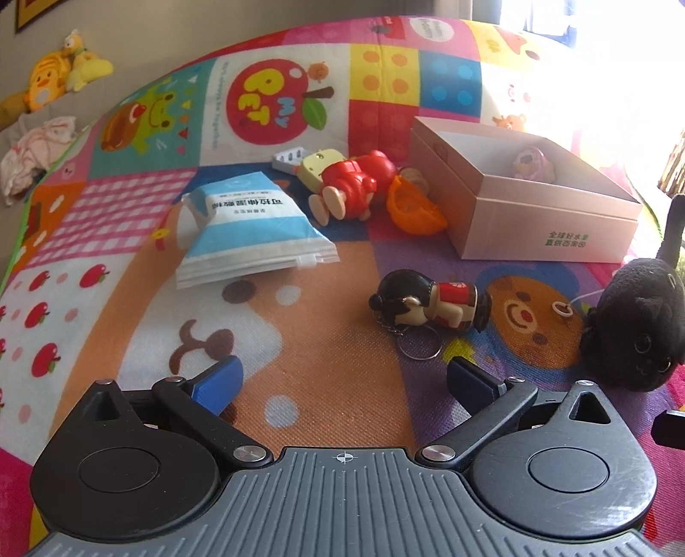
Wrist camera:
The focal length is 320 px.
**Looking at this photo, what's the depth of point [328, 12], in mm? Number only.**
872

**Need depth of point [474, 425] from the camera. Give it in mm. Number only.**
69

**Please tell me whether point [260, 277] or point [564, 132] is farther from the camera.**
point [564, 132]

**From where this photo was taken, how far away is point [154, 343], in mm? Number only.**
164

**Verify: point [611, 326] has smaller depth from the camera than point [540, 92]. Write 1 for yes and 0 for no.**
1

